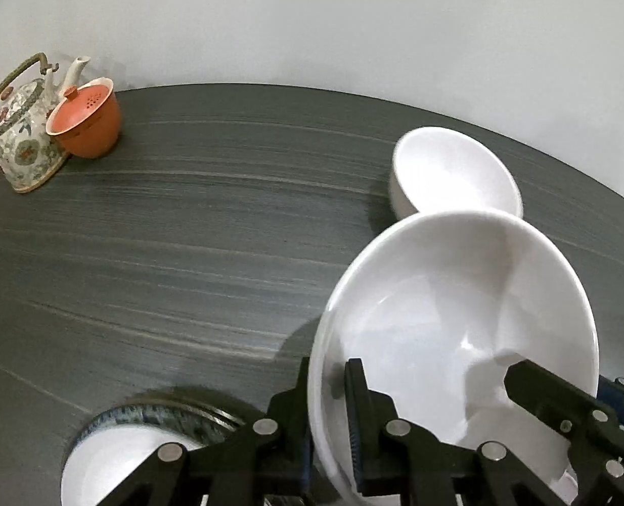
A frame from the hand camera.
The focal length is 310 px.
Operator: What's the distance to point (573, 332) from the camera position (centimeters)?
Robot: Close to 9.4 centimeters.
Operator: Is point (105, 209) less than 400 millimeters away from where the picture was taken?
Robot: yes
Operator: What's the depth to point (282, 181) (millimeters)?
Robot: The camera is 258 millimeters from point (282, 181).
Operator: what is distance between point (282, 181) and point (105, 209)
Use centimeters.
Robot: Approximately 16.3 centimeters.
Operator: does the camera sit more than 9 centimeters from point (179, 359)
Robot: yes
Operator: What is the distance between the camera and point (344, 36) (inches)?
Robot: 10.1 inches.
